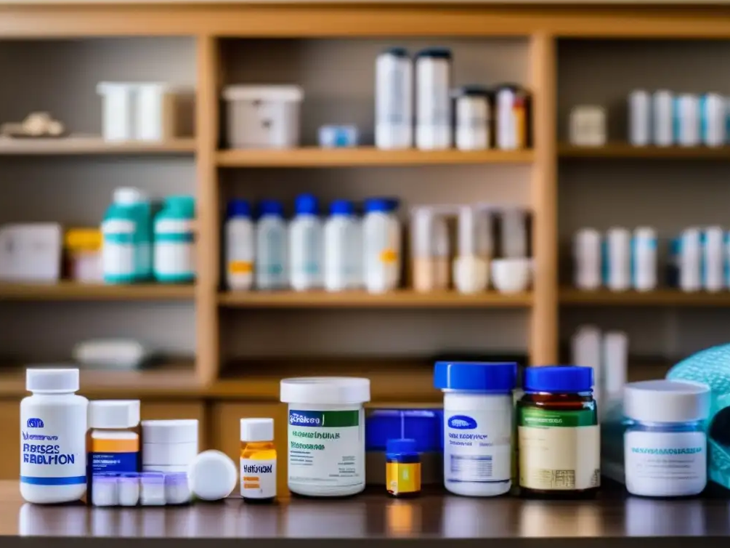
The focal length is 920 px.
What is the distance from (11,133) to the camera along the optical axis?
9.71ft

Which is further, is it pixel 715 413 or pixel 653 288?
pixel 653 288

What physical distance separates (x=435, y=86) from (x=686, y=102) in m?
0.80

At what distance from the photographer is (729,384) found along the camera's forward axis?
1187 millimetres

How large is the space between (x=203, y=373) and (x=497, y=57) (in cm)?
145

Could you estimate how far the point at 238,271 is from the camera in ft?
9.50

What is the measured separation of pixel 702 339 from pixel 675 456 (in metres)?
2.20

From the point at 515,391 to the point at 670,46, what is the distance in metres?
2.35

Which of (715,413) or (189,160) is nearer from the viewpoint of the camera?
(715,413)

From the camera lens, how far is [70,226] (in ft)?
10.4

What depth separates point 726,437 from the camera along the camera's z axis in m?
1.21

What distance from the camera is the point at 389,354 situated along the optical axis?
319 centimetres

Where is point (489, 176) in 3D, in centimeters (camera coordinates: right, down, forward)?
(43, -34, 316)

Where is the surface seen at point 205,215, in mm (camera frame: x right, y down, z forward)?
(-493, -181, 2855)

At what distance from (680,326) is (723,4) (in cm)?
106

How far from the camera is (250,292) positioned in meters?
2.88

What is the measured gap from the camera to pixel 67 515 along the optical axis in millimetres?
1063

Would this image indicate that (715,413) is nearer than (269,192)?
Yes

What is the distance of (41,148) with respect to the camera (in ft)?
9.52

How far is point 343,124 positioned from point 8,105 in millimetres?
1157

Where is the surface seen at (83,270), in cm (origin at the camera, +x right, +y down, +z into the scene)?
(-92, -1, 303)
